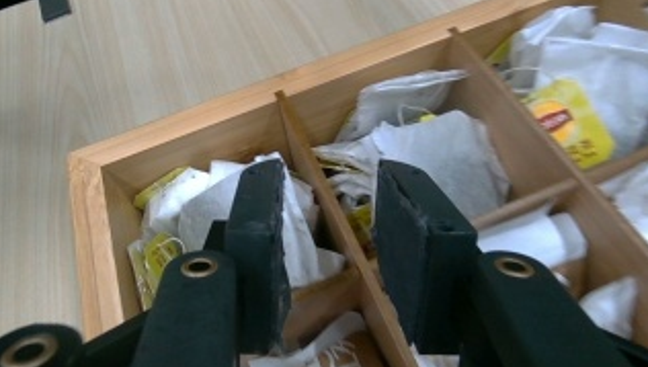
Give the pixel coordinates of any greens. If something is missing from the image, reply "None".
None
The tea bags located at x=431, y=152 are how far from the camera, in cm? If something is missing from the image, reply "None".
about 14.4 centimetres
